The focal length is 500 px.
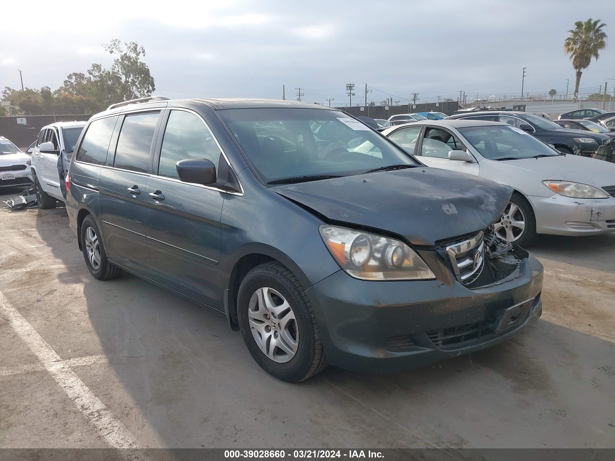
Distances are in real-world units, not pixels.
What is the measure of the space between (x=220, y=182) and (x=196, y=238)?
48cm

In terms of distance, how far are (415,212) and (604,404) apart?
1.56 m

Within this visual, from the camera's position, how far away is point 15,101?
65125 mm

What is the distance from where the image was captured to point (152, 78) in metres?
50.8

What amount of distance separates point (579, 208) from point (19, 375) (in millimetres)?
5701

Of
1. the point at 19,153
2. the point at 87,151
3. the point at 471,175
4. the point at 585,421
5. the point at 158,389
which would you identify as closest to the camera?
the point at 585,421

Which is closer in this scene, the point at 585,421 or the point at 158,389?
the point at 585,421

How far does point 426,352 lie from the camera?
9.14ft

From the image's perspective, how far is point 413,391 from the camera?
308 cm

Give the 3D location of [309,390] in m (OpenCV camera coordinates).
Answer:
(0.01, 1.01, 3.14)

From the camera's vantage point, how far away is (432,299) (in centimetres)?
273

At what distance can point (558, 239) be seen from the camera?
21.8 feet

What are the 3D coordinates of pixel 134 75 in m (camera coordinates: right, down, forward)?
(-17.07, -15.27, 48.97)

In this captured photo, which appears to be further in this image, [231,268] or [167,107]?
[167,107]

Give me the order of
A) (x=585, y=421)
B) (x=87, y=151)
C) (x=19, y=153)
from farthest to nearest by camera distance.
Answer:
(x=19, y=153), (x=87, y=151), (x=585, y=421)

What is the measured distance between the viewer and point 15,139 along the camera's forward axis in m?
35.2

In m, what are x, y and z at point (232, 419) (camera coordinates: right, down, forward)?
(-0.43, 1.09, 2.87)

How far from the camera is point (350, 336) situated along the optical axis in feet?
9.02

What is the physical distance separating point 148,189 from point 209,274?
103 cm

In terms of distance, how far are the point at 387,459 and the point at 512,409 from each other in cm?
88

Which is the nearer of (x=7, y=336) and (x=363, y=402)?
(x=363, y=402)

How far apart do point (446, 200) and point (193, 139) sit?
6.43ft

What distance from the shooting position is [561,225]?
5.75 m
